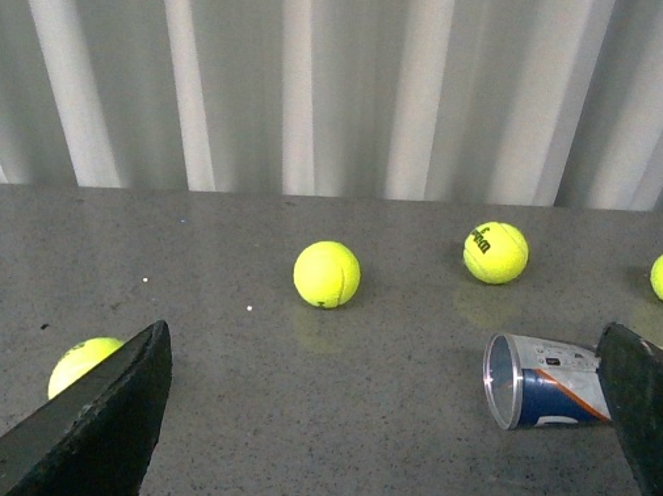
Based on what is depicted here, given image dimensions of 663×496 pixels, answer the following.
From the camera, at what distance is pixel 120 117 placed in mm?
706

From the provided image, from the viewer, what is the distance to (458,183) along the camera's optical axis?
74.3 centimetres

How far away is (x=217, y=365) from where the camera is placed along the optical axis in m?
0.464

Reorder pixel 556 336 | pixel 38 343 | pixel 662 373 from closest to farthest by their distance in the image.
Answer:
pixel 662 373, pixel 38 343, pixel 556 336

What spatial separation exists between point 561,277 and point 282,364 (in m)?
0.346

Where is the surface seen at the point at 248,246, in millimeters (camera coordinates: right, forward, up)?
(-100, 633, 3)

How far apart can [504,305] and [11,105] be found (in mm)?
691

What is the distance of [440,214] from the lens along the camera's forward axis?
0.728 metres

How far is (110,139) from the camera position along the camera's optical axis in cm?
71.5

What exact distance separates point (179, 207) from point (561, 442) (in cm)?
52.7

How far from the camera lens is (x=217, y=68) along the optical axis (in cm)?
65.2

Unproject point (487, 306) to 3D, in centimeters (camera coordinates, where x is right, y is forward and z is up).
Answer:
(16.5, 55.4, -6.1)

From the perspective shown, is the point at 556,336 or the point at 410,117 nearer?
the point at 556,336

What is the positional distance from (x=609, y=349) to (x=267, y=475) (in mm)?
328

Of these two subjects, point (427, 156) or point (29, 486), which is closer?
point (29, 486)

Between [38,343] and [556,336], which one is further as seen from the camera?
[556,336]

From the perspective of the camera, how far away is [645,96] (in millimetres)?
655

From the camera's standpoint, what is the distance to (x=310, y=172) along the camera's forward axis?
0.731m

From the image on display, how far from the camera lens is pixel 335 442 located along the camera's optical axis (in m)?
0.402

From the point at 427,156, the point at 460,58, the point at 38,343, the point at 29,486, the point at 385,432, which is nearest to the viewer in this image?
the point at 29,486

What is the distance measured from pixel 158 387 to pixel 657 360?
0.086 metres

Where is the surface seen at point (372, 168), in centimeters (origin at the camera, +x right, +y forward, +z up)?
(5.7, 73.6, 11.2)

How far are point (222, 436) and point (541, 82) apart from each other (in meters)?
0.555
